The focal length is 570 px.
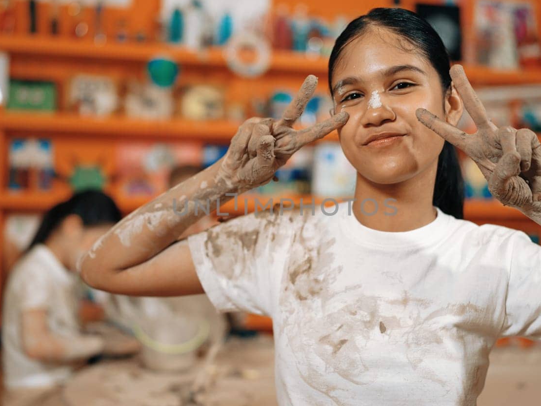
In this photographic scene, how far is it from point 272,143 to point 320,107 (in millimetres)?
2539

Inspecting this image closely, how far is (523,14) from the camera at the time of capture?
12.0 ft

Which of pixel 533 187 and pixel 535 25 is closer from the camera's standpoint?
pixel 533 187

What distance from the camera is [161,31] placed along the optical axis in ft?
10.3

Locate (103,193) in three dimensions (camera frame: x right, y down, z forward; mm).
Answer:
(-663, -36, 2272)

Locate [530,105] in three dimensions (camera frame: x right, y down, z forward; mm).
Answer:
(1661, -623, 3601)

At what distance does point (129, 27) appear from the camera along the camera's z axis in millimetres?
3276

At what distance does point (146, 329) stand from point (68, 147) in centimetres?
186

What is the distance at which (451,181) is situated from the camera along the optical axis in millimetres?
1001

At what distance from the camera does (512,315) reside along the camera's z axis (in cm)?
83

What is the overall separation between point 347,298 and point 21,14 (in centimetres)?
299

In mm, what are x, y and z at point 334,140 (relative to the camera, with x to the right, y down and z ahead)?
(372, -361, 3294)

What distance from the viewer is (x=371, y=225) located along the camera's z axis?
93 cm

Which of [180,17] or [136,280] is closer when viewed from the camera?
[136,280]

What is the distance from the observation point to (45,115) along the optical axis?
2.99 m

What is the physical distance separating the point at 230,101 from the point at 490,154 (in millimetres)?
2683

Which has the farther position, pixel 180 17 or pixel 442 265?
pixel 180 17

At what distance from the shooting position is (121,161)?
128 inches

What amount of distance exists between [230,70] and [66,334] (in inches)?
73.0

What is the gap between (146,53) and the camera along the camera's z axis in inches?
121

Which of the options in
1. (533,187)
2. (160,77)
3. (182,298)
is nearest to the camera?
(533,187)

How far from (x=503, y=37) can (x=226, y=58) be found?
177cm

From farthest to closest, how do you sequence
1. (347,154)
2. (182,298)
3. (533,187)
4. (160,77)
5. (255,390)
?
(160,77)
(182,298)
(255,390)
(347,154)
(533,187)
